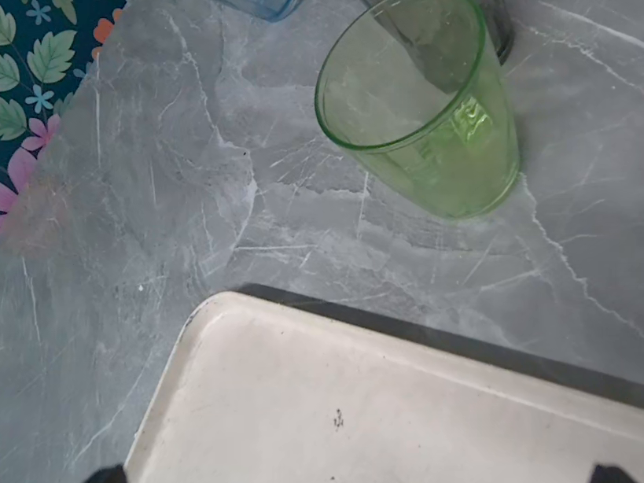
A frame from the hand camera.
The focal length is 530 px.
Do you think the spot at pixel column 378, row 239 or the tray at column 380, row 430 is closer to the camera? the tray at column 380, row 430
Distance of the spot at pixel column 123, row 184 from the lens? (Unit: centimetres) ~50.2 cm
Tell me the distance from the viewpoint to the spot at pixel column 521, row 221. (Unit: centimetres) ~26.3 cm
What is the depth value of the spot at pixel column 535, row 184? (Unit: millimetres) ~266 mm
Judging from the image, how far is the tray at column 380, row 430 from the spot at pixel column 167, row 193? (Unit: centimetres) ~27.6 cm
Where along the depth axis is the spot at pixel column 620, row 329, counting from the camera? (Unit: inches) ~8.7 in
